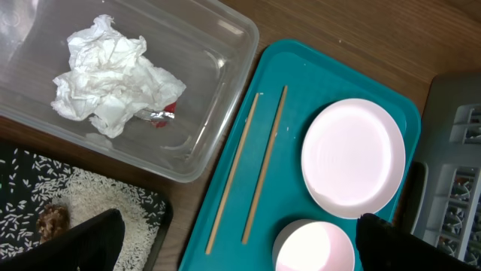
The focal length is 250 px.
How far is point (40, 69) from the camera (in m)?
0.302
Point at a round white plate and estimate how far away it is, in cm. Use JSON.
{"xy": [353, 159], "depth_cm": 39.5}
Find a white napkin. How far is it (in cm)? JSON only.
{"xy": [114, 85], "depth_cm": 26.8}
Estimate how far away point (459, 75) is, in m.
0.405
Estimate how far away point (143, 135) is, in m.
0.325
